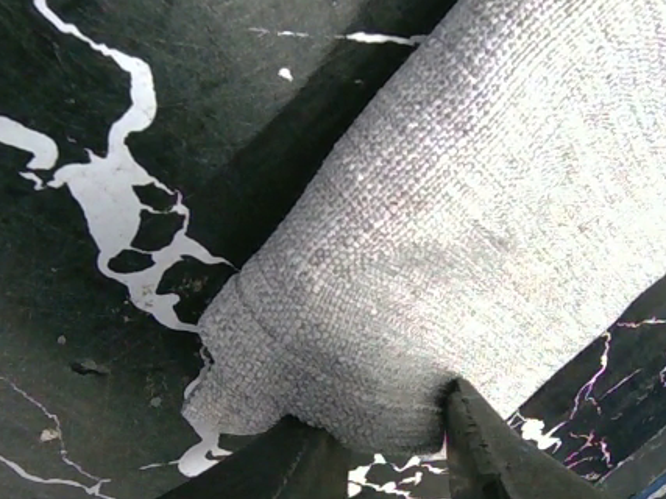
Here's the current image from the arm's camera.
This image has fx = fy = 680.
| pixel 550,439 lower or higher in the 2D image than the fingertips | lower |
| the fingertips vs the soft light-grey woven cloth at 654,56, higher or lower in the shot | lower |
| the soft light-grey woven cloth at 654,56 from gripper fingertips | 8.4 cm |
